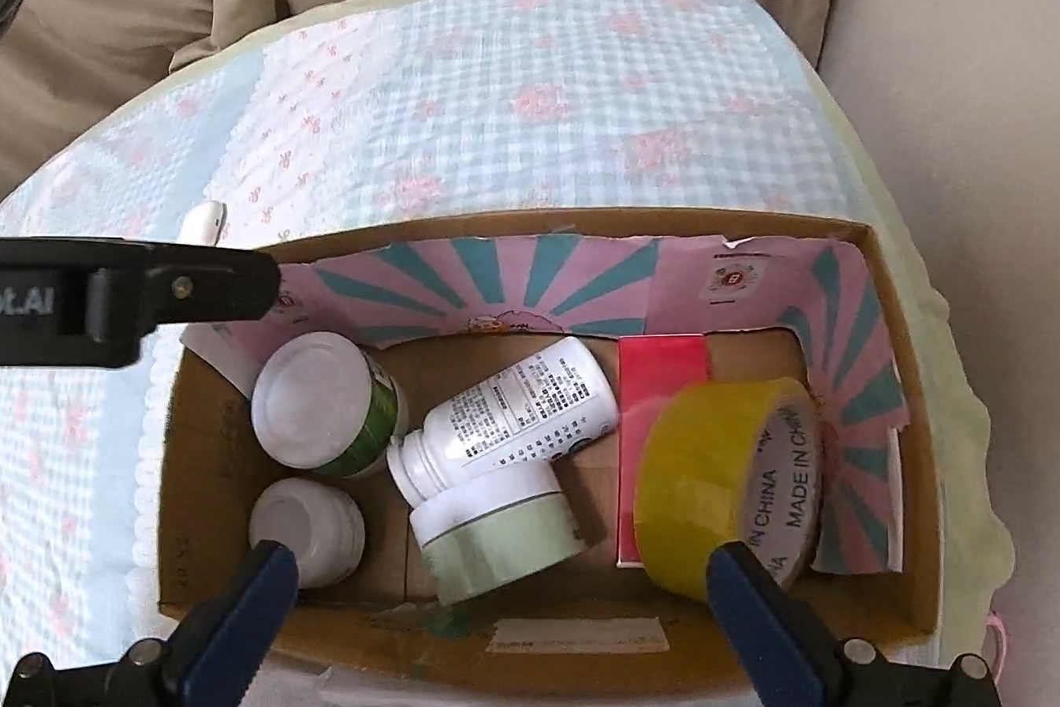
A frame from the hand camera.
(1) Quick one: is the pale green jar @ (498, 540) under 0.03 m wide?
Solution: nope
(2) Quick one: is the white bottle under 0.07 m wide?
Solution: yep
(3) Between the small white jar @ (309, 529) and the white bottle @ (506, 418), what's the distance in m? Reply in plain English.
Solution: 0.107 m
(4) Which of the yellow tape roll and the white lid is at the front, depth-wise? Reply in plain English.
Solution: the yellow tape roll
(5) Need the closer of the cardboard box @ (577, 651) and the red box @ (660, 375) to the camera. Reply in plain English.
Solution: That's the cardboard box.
